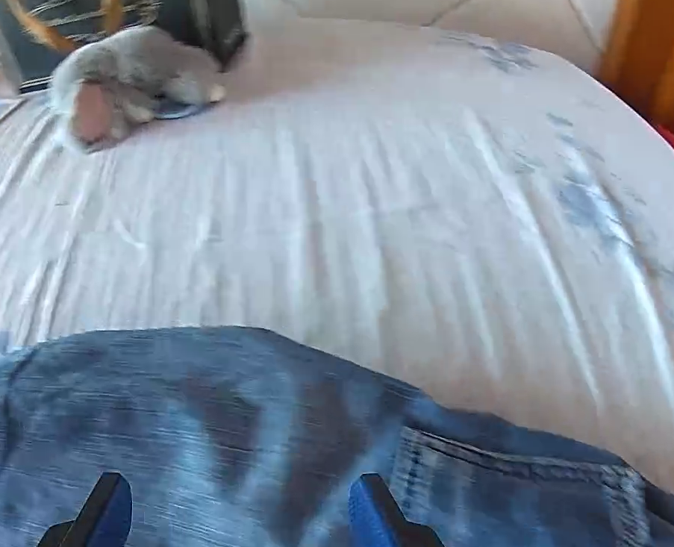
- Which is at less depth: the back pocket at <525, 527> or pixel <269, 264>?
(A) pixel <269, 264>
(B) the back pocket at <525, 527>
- (B) the back pocket at <525, 527>
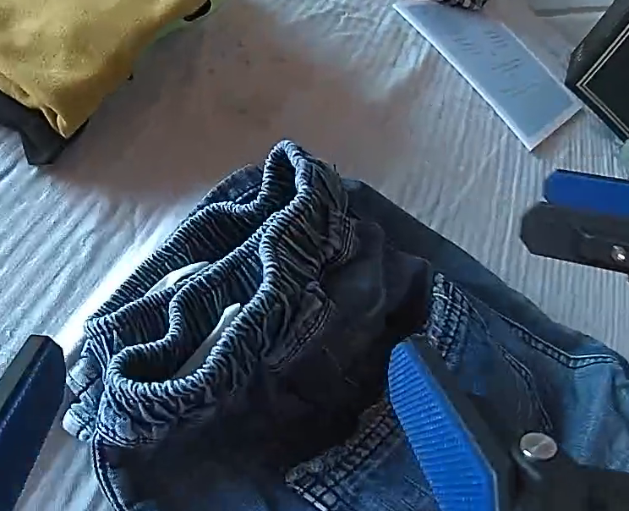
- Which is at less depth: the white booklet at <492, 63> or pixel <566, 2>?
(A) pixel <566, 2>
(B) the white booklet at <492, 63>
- (B) the white booklet at <492, 63>
